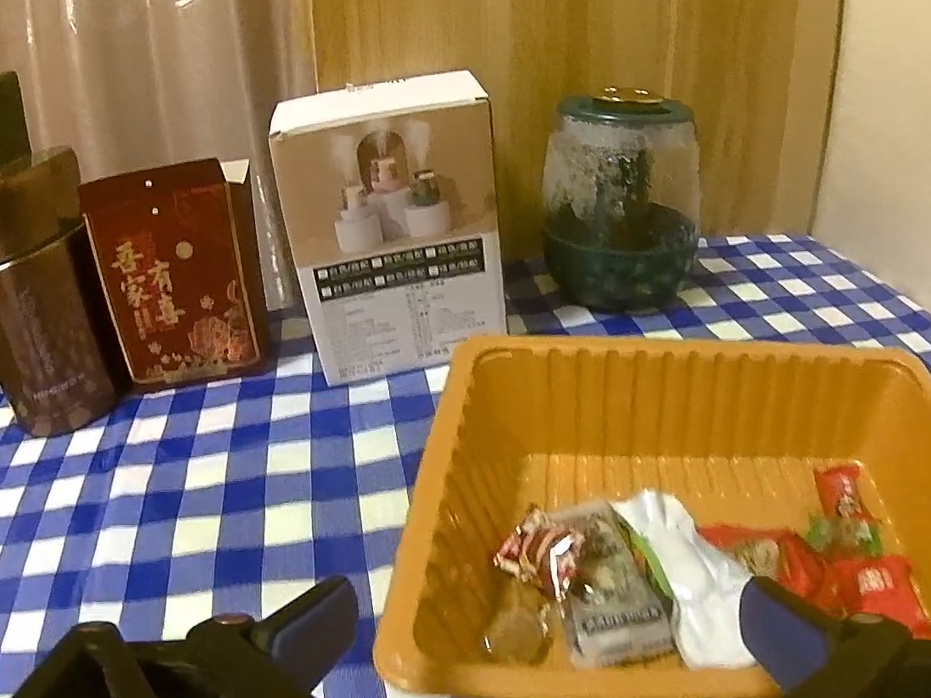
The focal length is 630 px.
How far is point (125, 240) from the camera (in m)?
0.34
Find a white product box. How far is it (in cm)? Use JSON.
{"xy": [385, 174], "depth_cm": 34.9}
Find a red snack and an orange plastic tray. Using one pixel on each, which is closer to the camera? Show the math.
Red snack: at (540, 553), depth: about 26.6 cm
Orange plastic tray: at (728, 427), depth: about 35.7 cm
Compare the depths: 26.6 < 35.7
Answer: red snack
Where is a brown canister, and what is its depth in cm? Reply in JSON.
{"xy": [26, 262], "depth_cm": 30.4}
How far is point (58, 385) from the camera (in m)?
0.35
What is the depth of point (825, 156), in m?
0.61
